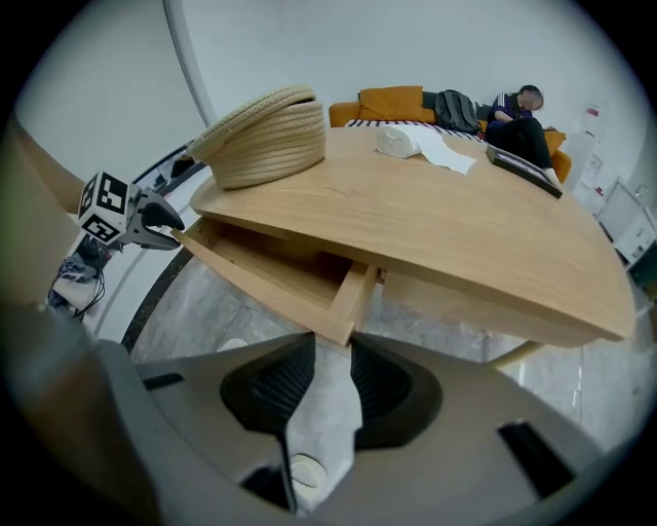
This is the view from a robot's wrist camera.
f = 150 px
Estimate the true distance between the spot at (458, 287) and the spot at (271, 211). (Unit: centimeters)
Best guess: 16.1 centimeters.
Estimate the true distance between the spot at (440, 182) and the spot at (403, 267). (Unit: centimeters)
Best guess: 11.8 centimeters.
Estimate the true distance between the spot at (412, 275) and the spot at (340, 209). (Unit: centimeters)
Best guess: 7.5 centimeters.
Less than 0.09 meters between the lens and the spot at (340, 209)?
No.
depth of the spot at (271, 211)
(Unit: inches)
Maybe 5.5 inches.
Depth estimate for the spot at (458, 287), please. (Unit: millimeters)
76 millimeters or so.
